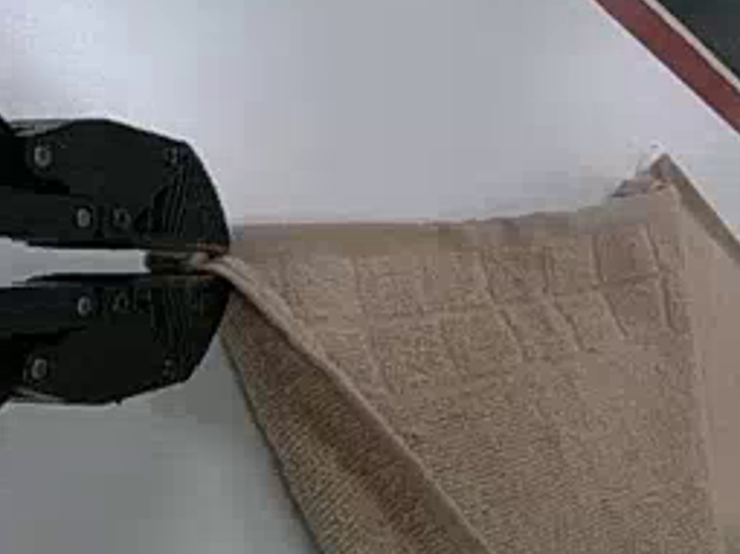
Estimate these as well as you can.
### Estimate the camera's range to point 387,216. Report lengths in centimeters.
26.9

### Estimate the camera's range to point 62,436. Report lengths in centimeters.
18.9

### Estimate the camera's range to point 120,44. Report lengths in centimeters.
24.8

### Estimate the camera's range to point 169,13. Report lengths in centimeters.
26.6

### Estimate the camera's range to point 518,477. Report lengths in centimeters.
23.8

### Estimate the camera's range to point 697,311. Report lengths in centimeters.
32.8

